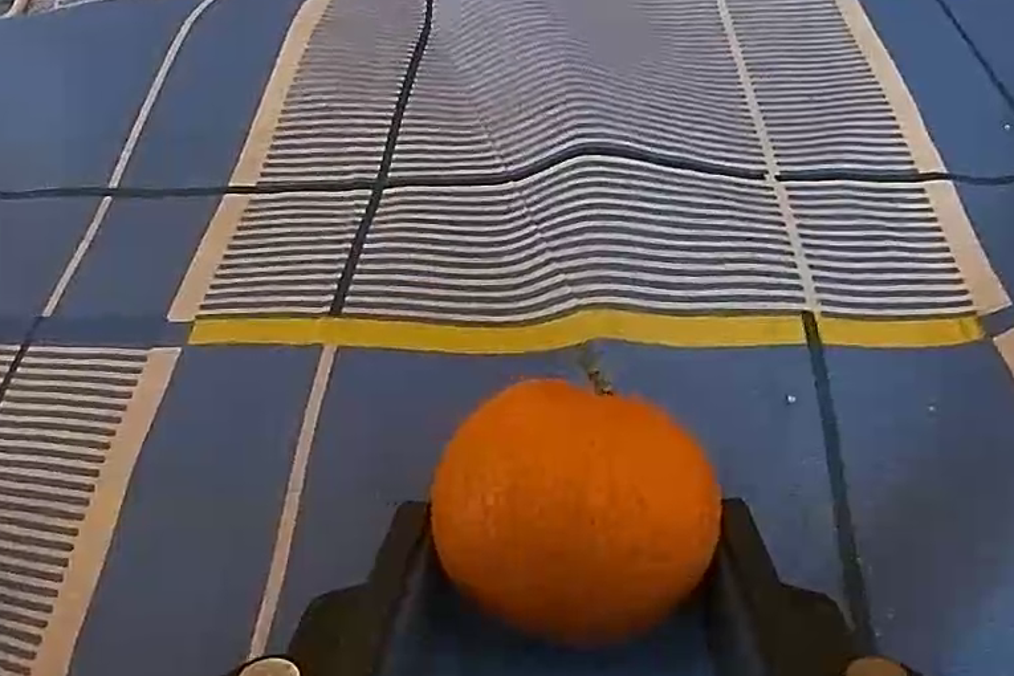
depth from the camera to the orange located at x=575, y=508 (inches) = 4.0
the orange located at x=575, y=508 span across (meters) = 0.040
